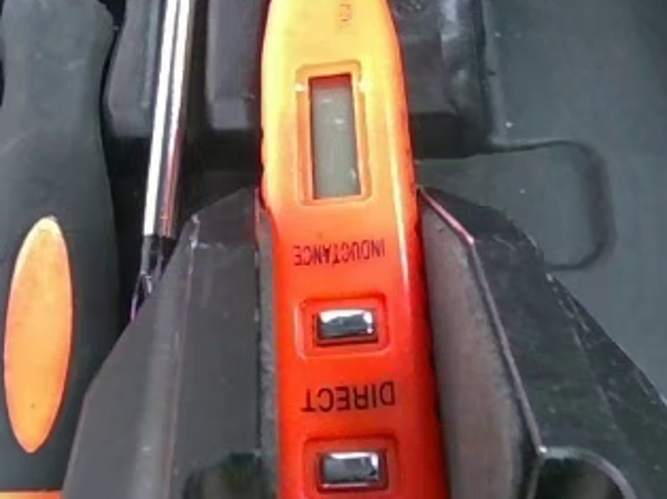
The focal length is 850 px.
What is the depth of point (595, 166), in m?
0.12
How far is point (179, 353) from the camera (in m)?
0.07
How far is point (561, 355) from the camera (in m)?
0.07
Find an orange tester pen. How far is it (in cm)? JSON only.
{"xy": [338, 85], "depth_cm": 9.7}
